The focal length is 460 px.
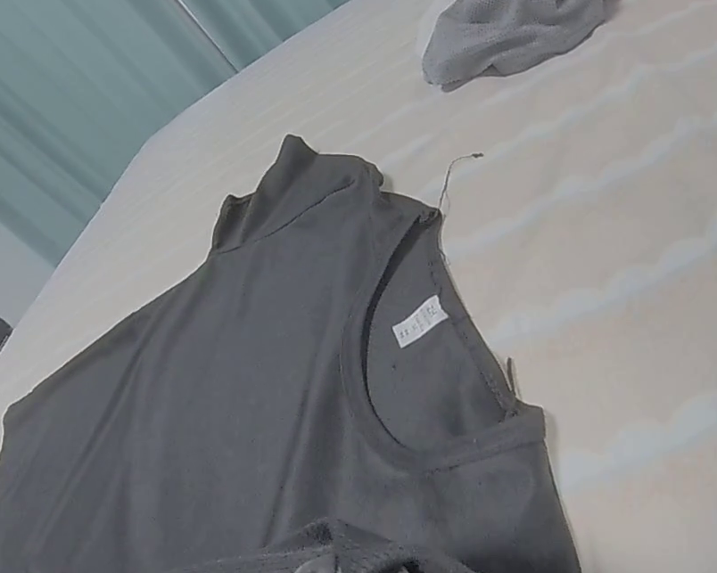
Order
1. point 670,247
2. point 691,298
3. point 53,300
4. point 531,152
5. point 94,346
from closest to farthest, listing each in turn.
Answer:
point 691,298, point 670,247, point 531,152, point 94,346, point 53,300

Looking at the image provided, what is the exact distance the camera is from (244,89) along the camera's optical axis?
107.7cm

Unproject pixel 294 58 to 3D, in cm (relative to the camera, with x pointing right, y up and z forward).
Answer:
(-14.2, 52.5, 100.1)

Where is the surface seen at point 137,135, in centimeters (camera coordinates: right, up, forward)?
(-90.7, 64.1, 175.8)

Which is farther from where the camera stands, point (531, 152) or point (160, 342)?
point (160, 342)

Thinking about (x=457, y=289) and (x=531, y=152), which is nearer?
(x=457, y=289)

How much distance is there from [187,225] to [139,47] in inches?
51.71

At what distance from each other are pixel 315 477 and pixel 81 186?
225.0 cm

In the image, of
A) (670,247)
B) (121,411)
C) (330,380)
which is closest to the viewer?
(670,247)

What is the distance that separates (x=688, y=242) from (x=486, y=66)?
28.5 centimetres

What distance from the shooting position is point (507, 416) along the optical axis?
0.188m

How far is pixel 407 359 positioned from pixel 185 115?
1365 millimetres

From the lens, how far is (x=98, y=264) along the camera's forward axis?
2.542 ft

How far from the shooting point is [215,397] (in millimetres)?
314

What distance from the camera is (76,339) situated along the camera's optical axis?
583mm

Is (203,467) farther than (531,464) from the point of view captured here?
Yes

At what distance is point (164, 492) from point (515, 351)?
0.239 metres

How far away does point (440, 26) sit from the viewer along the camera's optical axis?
439 millimetres

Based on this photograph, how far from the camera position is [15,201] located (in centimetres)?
202.8

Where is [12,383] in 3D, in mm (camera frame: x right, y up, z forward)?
(-581, -155, 645)

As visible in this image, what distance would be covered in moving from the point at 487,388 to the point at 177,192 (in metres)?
0.691

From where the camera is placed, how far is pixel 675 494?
13.8 centimetres

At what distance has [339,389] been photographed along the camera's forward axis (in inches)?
10.01
